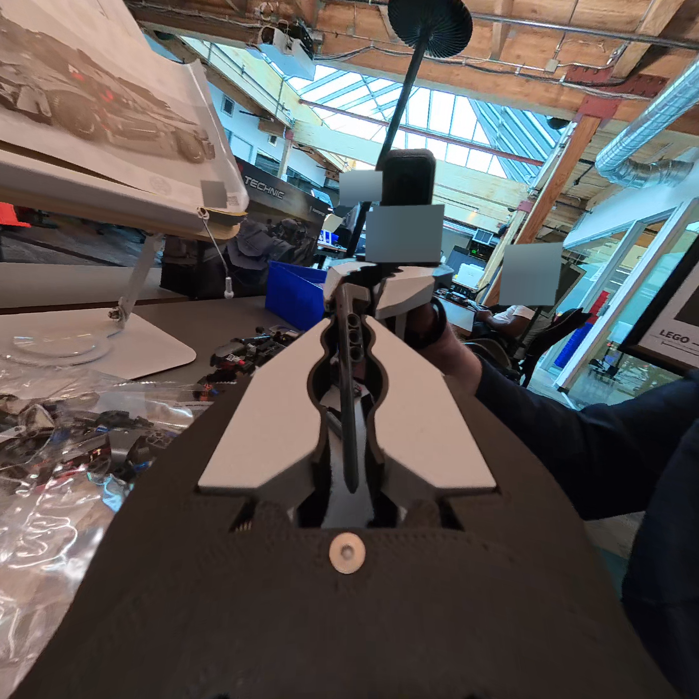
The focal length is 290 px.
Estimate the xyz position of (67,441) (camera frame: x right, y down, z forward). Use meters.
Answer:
(-0.208, 0.068, 0.216)

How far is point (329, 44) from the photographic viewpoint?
12.911 feet

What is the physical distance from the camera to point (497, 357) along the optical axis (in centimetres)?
62.8

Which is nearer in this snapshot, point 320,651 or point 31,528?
point 320,651

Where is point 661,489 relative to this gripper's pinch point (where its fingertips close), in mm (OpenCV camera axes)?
(295, 148, 125)

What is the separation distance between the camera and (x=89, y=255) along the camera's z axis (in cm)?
247.0

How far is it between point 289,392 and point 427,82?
16.421 ft

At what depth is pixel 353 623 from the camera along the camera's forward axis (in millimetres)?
42

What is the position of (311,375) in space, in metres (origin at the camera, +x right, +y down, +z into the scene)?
(-0.012, 0.008, 0.095)

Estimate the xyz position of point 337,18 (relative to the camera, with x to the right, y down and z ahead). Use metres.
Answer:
(-0.155, -4.213, 3.736)

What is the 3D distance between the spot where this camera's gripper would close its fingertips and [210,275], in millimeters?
515

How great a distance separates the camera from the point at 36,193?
8.35 inches

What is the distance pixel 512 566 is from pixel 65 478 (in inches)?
10.52

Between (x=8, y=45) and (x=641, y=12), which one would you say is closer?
(x=8, y=45)

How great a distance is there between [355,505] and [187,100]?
1.576 ft

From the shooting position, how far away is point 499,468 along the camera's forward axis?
67 mm

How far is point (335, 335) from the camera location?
0.127 meters

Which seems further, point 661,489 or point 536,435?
point 536,435

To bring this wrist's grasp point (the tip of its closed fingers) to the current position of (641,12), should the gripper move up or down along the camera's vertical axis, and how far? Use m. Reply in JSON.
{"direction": "up", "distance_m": 2.906}

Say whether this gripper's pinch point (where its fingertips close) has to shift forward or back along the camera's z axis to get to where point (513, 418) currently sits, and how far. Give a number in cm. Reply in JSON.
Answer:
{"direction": "forward", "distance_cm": 19.8}

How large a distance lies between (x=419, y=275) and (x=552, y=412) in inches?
12.35

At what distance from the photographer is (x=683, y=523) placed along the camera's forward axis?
0.801 feet

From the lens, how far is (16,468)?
0.191 m

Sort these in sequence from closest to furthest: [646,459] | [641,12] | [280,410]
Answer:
[280,410]
[646,459]
[641,12]

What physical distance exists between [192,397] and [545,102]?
4.707 m

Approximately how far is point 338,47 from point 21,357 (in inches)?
213.80

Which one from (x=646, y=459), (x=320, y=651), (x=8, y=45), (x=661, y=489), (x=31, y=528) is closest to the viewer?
(x=320, y=651)
